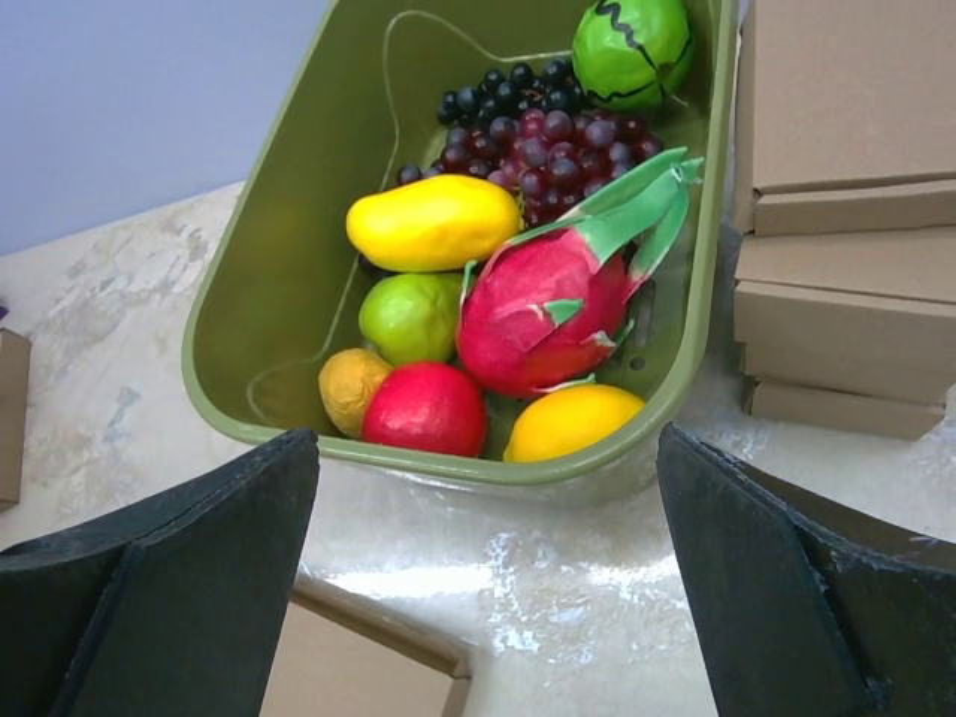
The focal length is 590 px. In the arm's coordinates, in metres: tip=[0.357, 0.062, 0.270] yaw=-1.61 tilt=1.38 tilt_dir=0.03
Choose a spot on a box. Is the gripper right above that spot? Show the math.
Box: at (844, 105)
Going straight down, the gripper lands at: (625, 580)
Offset right in the image: about 0.130 m
Offset up in the image: about 0.147 m
Image right, in the arm's axes = (cos(yaw), sin(yaw)) = (cos(-1.61), sin(-1.61)) = (-0.039, -0.999)
Image up, in the arm's axes = (-sin(yaw), cos(yaw)) = (0.999, -0.039)
Move = offset right * image right + offset up * image up = 0.130 * (-0.039, -0.999) + 0.147 * (0.999, -0.039) = (0.142, -0.136) m
New position = tip + move = (0.357, 0.062) + (0.142, -0.136) = (0.499, -0.074) m
Distance to move = sqrt(0.142^2 + (-0.136)^2) = 0.197 m
Lined up (within 0.02 m)? 0.197 >= 0.02, so no
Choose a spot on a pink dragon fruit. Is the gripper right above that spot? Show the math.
Pink dragon fruit: at (545, 305)
Going straight down, the gripper lands at: (625, 580)
Offset right in the image: about -0.011 m
Offset up in the image: about 0.124 m
Image right, in the arm's axes = (cos(yaw), sin(yaw)) = (cos(-1.61), sin(-1.61)) = (-0.039, -0.999)
Image up, in the arm's axes = (-sin(yaw), cos(yaw)) = (0.999, -0.039)
Move = offset right * image right + offset up * image up = -0.011 * (-0.039, -0.999) + 0.124 * (0.999, -0.039) = (0.124, 0.006) m
New position = tip + move = (0.357, 0.062) + (0.124, 0.006) = (0.481, 0.068) m
Distance to move = sqrt(0.124^2 + 0.006^2) = 0.124 m
Lined up (within 0.02 m)? 0.124 >= 0.02, so no
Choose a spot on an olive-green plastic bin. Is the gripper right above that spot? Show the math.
Olive-green plastic bin: at (284, 290)
Going straight down, the gripper lands at: (625, 580)
Offset right in the image: about -0.185 m
Offset up in the image: about 0.172 m
Image right, in the arm's axes = (cos(yaw), sin(yaw)) = (cos(-1.61), sin(-1.61)) = (-0.039, -0.999)
Image up, in the arm's axes = (-sin(yaw), cos(yaw)) = (0.999, -0.039)
Move = offset right * image right + offset up * image up = -0.185 * (-0.039, -0.999) + 0.172 * (0.999, -0.039) = (0.179, 0.178) m
New position = tip + move = (0.357, 0.062) + (0.179, 0.178) = (0.536, 0.240) m
Distance to move = sqrt(0.179^2 + 0.178^2) = 0.252 m
Lined up (within 0.02 m)? 0.252 >= 0.02, so no
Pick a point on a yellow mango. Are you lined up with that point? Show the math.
Yellow mango: at (439, 223)
Going straight down, the gripper lands at: (625, 580)
Offset right in the image: about -0.078 m
Offset up in the image: about 0.204 m
Image right, in the arm's axes = (cos(yaw), sin(yaw)) = (cos(-1.61), sin(-1.61)) = (-0.039, -0.999)
Image up, in the arm's axes = (-sin(yaw), cos(yaw)) = (0.999, -0.039)
Move = offset right * image right + offset up * image up = -0.078 * (-0.039, -0.999) + 0.204 * (0.999, -0.039) = (0.207, 0.070) m
New position = tip + move = (0.357, 0.062) + (0.207, 0.070) = (0.564, 0.132) m
Distance to move = sqrt(0.207^2 + 0.070^2) = 0.219 m
Lined up (within 0.02 m)? 0.219 >= 0.02, so no
